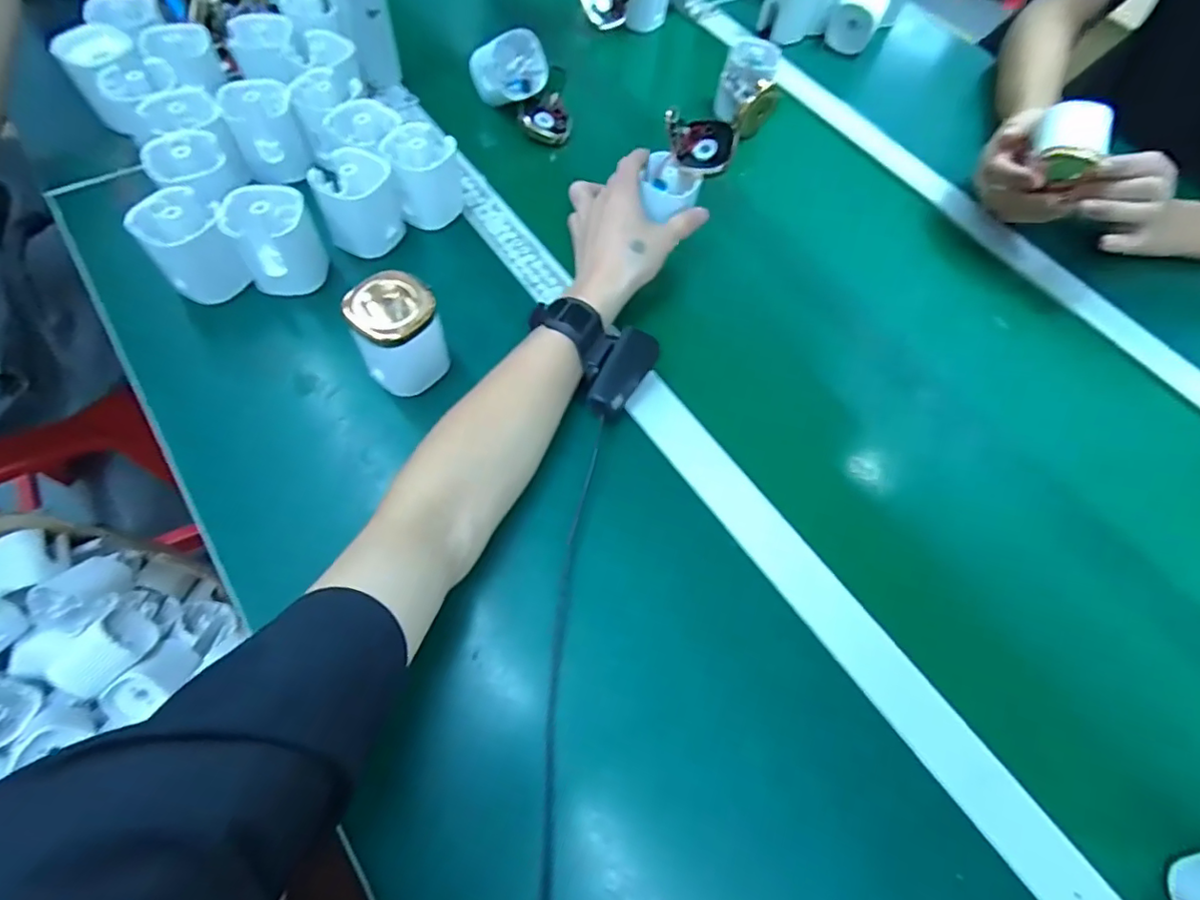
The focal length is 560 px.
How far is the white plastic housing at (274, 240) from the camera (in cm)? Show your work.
Opposite edges: (249, 185), (299, 296)
Real size ≈ 9.7 cm
Size in the image = √((299 - 249)² + (296 - 185)²) = 122 px
Distance = focal length · real size / size in the image = 560 · 9.7 / 122 = 44.5 cm
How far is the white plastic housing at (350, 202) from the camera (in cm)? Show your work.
Opposite edges: (337, 148), (383, 256)
Real size ≈ 10.0 cm
Size in the image = √((383 - 337)² + (256 - 148)²) = 117 px
Distance = focal length · real size / size in the image = 560 · 10.0 / 117 = 47.9 cm
